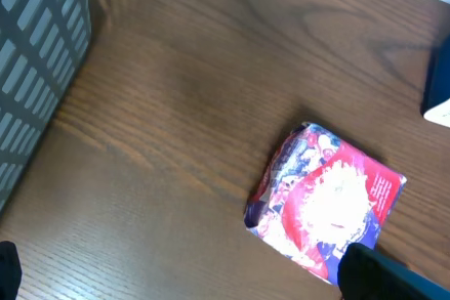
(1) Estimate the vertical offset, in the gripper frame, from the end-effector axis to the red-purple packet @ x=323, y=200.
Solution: down 118 millimeters
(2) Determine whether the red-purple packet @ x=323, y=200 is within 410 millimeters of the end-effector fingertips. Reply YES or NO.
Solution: YES
